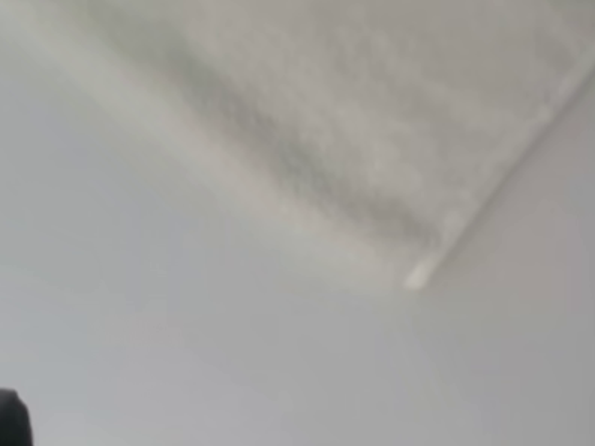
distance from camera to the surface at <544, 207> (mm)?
296

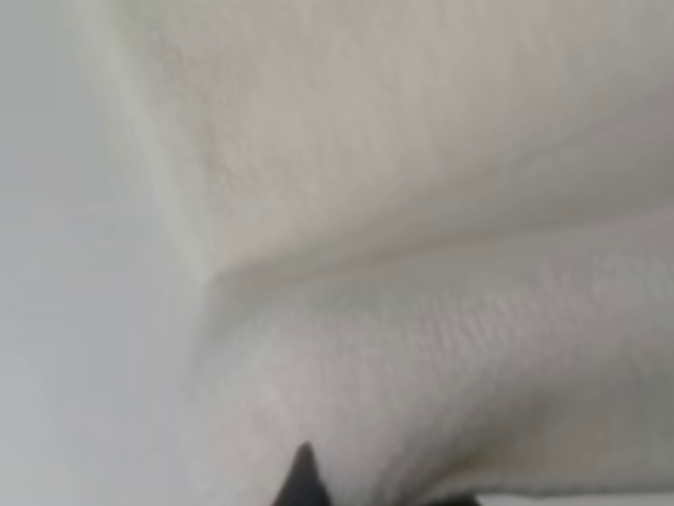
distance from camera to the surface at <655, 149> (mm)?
226

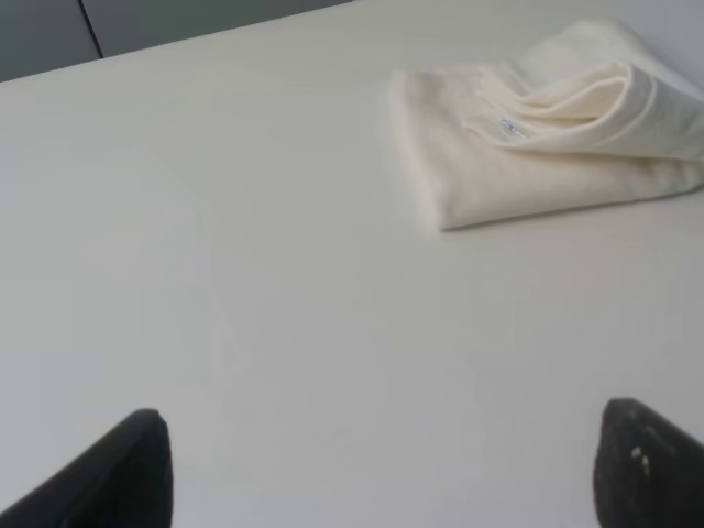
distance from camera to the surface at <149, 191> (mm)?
509

